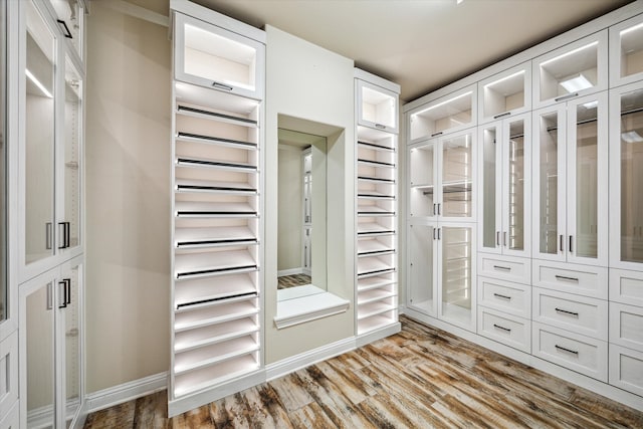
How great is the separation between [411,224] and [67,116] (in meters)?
3.57

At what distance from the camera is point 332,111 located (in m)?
2.64

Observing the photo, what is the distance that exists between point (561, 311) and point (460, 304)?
1036mm

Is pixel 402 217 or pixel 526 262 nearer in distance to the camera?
pixel 526 262

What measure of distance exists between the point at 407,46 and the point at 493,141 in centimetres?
134

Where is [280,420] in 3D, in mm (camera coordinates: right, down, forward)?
(-283, 1432, 1850)

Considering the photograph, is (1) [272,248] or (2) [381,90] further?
(2) [381,90]

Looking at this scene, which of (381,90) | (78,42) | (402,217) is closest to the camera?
(78,42)

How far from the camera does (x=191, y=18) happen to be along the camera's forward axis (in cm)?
192

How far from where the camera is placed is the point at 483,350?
2.80m

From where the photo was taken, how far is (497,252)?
2.76 metres

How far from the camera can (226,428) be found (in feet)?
5.84

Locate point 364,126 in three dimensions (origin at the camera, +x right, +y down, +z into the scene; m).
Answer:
(0.46, -0.96, 2.88)

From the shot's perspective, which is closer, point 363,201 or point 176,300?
point 176,300

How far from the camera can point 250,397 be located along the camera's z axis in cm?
208

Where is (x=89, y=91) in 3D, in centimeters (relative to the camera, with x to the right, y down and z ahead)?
(-169, -89, 194)

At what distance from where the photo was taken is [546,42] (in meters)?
2.39

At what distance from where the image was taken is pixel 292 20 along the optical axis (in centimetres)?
224

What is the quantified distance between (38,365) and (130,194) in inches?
47.8

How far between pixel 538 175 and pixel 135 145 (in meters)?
3.48

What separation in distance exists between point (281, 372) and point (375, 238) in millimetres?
1768

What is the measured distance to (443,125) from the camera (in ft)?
11.3

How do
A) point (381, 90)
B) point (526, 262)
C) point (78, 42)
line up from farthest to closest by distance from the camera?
point (381, 90) > point (526, 262) > point (78, 42)
